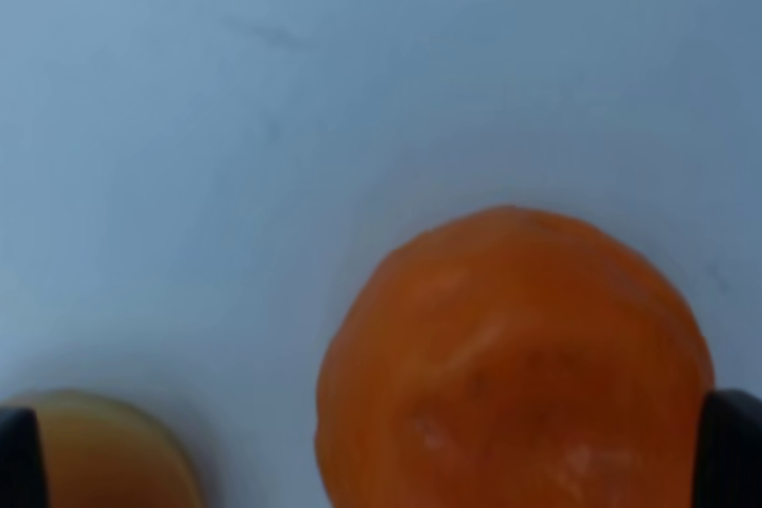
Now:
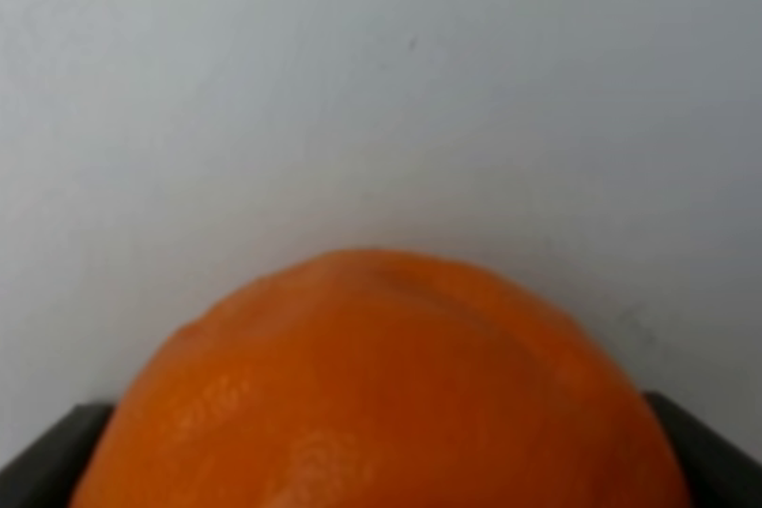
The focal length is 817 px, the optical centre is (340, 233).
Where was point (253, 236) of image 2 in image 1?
[458, 190]
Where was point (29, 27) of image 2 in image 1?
[336, 49]
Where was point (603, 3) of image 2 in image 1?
[704, 48]
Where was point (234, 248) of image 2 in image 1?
[445, 198]
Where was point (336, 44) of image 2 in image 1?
[527, 67]
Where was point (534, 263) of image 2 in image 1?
[644, 219]
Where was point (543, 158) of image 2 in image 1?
[656, 148]
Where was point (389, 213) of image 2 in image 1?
[550, 179]
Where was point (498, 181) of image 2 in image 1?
[625, 162]
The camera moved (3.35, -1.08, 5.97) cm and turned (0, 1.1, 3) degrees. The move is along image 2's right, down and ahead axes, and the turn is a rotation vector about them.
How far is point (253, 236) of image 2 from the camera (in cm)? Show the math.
In image 1: (458, 190)
Lens distortion: small
Corrected for the turn = (458, 190) rotated by (0, -1.1, -3) degrees = (440, 184)
Disparity in x = 440 − 253 = 187 px
Pixels from centre = 440 − 340 = 100 px
Depth = (focal length × move right − pixels from centre × move ahead) / disparity = (817 × 3.35 − 100 × 5.97) / 187 = (2736.95 − 597) / 187 = 2139.95 / 187 = 11.4 cm
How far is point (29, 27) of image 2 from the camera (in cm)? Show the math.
In image 1: (336, 49)
Lens distortion: small
Corrected for the turn = (336, 49) rotated by (0, -1.1, -3) degrees = (311, 50)
Disparity in x = 311 − 29 = 282 px
Pixels from centre = 311 − 340 = -29 px
Depth = (focal length × move right − pixels from centre × move ahead) / disparity = (817 × 3.35 − (-29) × 5.97) / 282 = (2736.95 − (-173.13)) / 282 = 2910.08 / 282 = 10.3 cm
